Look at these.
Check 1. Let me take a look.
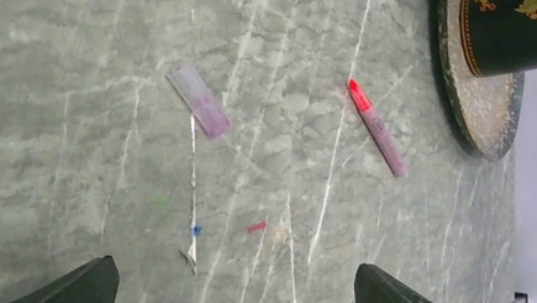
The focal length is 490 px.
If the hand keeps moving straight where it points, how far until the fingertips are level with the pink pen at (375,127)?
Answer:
20.2 cm.
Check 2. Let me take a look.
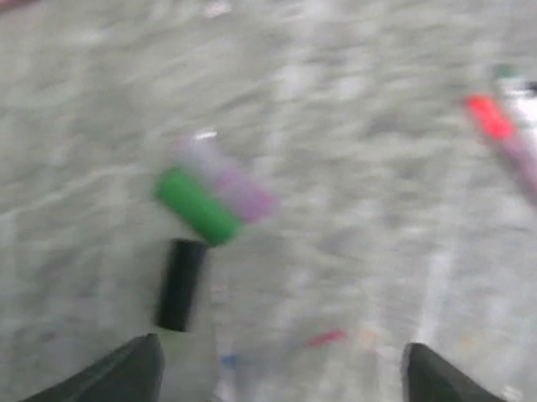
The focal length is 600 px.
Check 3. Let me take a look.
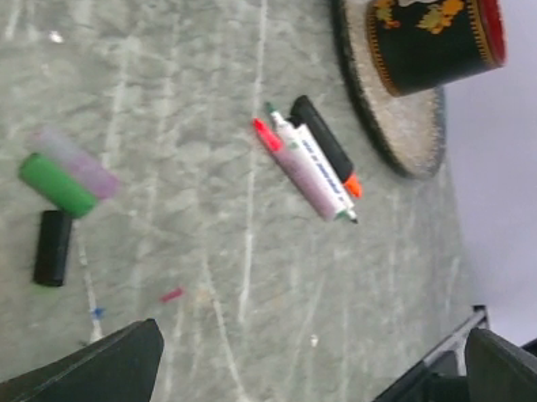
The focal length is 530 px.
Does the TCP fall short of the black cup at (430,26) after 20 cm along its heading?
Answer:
Yes.
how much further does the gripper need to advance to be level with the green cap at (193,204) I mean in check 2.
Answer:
6.4 cm.
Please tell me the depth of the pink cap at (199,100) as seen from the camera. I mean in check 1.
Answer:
23.7 cm.
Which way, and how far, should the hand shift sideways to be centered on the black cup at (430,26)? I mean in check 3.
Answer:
Right: 9.1 cm.
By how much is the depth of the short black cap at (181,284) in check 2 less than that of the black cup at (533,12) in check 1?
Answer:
24.6 cm.
